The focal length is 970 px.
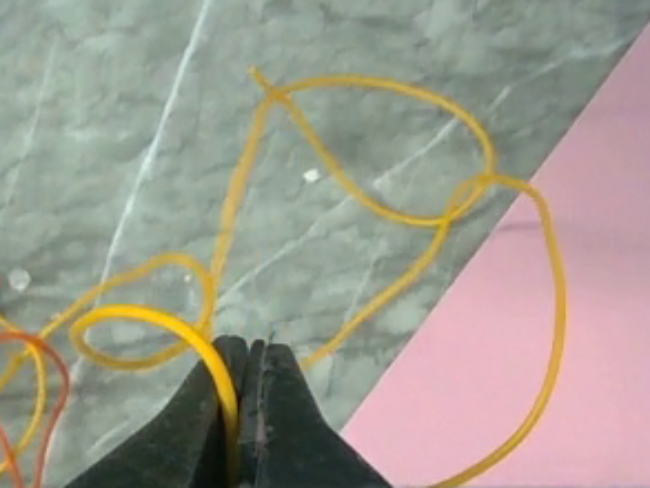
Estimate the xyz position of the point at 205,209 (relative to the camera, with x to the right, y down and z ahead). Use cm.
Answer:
(-3.6, -1.0, 28.9)

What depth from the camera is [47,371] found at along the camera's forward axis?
0.972 ft

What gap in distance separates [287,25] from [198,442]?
0.676ft

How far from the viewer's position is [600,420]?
0.868 feet

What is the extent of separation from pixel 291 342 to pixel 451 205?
0.200 ft

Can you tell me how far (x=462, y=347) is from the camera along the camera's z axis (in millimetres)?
272

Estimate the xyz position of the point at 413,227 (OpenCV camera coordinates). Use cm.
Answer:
(2.5, -0.5, 27.7)

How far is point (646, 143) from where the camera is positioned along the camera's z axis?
0.265m

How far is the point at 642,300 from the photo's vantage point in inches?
10.38

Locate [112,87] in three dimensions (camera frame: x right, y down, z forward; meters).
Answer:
(-0.066, -0.048, 0.295)

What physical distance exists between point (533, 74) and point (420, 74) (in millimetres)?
32

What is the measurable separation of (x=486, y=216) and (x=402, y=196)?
0.080 feet

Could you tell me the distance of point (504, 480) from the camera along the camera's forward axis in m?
0.268

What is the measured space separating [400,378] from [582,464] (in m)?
0.054

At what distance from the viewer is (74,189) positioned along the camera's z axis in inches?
11.68

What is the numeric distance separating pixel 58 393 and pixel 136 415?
26 mm

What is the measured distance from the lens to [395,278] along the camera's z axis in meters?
0.278

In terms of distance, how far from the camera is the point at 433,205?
0.276 m
